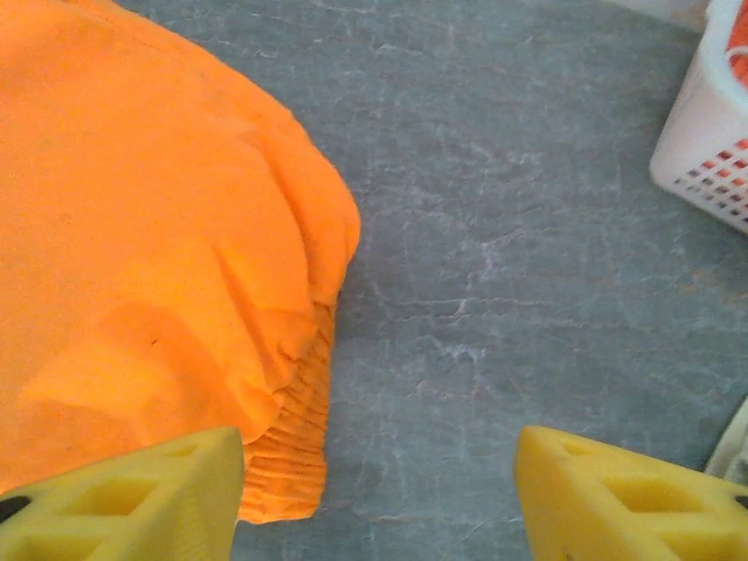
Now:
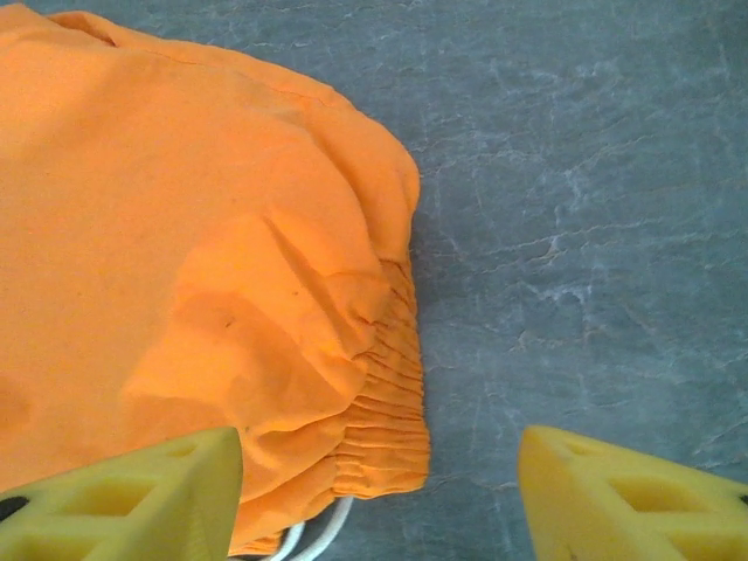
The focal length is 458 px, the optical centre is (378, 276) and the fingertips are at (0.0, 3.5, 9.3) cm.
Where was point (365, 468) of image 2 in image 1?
[264, 496]
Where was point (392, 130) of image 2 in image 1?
[340, 168]
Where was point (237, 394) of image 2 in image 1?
[152, 412]
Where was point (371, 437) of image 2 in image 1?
[274, 467]
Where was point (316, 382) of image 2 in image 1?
[233, 411]
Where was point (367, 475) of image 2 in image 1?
[264, 502]
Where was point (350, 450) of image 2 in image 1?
[253, 478]
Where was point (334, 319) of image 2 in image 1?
[262, 353]
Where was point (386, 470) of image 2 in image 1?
[282, 499]
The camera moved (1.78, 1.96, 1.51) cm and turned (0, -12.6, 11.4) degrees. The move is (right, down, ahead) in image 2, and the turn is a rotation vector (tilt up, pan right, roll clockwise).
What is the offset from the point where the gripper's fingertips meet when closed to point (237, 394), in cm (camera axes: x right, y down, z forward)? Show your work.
In image 1: (152, 412)
Lens distortion: small
With the camera's turn undone = (152, 412) rotated by (0, 12.6, -11.4) degrees = (294, 432)
Parallax in x = 294 - 237 = 57 px
Pixels from centre = 294 - 378 = -84 px
Depth = (focal length × move right - pixels from centre × move ahead) / parallax = (458 × 1.78 - (-84) × 1.51) / 57 = (815.24 - (-126.84)) / 57 = 942.08 / 57 = 16.5 cm
Right of the camera = (x - centre x) × depth / focal length = (237 - 378) × 16.5 / 458 = -5.1 cm
Down from the camera = (y - centre y) × depth / focal length = (394 - 276) × 16.5 / 458 = 4.3 cm
From the fingertips = (right, down, depth) - fingertips = (-5.1, 4.3, 16.5) - (0.0, 3.5, 9.3) = (-5.1, 0.8, 7.2) cm
Is that point where the fingertips would close? no
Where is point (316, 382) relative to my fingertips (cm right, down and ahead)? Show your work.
In image 1: (233, 411)
Lens distortion: small
With the camera's turn undone = (233, 411) rotated by (0, 12.6, -11.4) degrees = (366, 421)
Parallax in x = 366 - 316 = 50 px
Pixels from centre = 366 - 378 = -12 px
Depth = (focal length × move right - pixels from centre × move ahead) / parallax = (458 × 1.78 - (-12) × 1.51) / 50 = (815.24 - (-18.12)) / 50 = 833.36 / 50 = 16.7 cm
Right of the camera = (x - centre x) × depth / focal length = (316 - 378) × 16.7 / 458 = -2.3 cm
Down from the camera = (y - centre y) × depth / focal length = (382 - 276) × 16.7 / 458 = 3.9 cm
From the fingertips = (right, down, depth) - fingertips = (-2.3, 3.9, 16.7) - (0.0, 3.5, 9.3) = (-2.3, 0.4, 7.4) cm
Is that point where the fingertips would close? no
